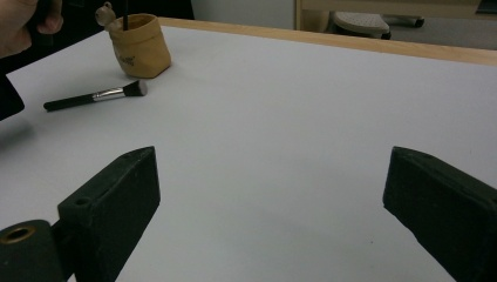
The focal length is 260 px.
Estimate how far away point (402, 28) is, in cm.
182.2
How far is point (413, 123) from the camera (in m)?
0.264
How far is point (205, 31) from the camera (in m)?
0.527
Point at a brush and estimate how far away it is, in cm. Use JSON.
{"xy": [135, 89], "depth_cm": 36.0}
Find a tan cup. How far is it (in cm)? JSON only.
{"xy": [138, 44], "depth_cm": 36.5}
